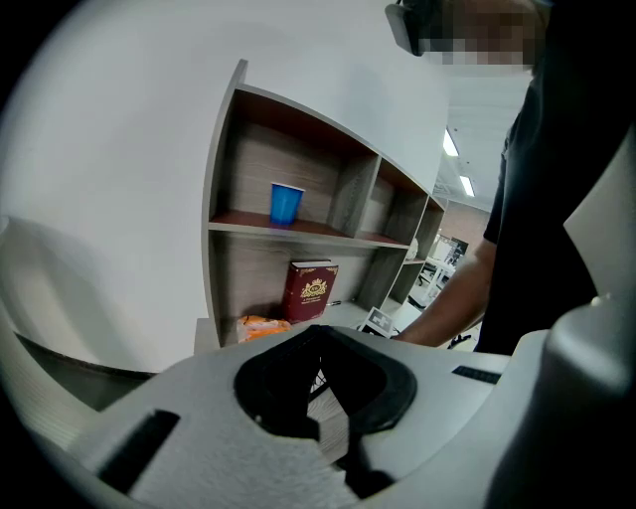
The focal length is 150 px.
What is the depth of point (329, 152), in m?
0.367
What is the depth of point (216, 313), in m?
0.294
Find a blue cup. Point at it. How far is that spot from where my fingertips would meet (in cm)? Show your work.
Where the fingertips would meet: at (327, 321), depth ≈ 11.0 cm
Blue cup: at (287, 202), depth ≈ 27.8 cm
Forward = object depth - fingertip depth = 27.8 - 11.0 = 16.8 cm
Right of the fingertips ≈ -6.5 cm
Down from the fingertips ≈ -15.0 cm
Distance = √(forward² + right² + down²) = √(16.8² + (-6.5)² + (-15.0)²) = 23.4 cm
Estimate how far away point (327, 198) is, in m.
0.426
